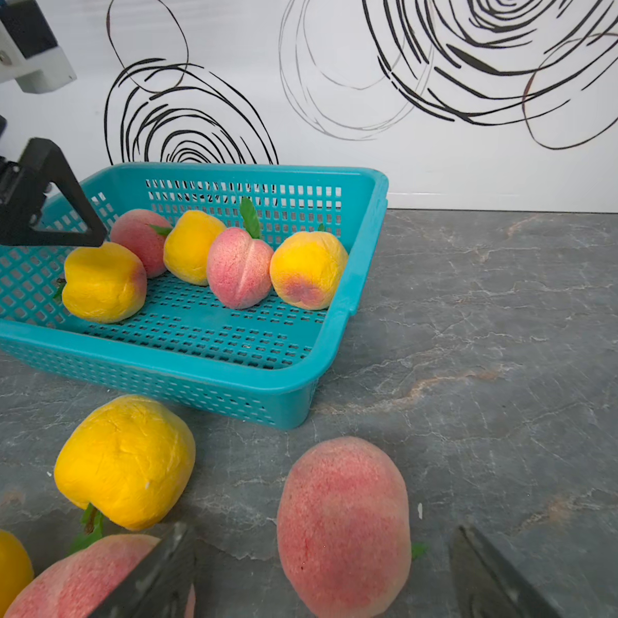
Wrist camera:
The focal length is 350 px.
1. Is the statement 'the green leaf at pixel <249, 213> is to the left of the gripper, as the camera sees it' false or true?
true
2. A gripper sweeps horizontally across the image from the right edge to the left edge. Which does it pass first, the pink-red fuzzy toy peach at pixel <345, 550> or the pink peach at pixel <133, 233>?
the pink-red fuzzy toy peach
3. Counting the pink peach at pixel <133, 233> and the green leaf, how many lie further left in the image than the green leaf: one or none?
one
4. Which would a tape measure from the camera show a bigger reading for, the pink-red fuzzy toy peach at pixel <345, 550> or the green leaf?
the green leaf
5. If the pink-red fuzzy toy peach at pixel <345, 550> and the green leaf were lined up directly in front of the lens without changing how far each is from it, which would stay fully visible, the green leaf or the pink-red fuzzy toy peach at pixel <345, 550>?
the pink-red fuzzy toy peach
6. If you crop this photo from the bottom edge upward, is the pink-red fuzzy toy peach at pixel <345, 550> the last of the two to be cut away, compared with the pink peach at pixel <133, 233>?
no
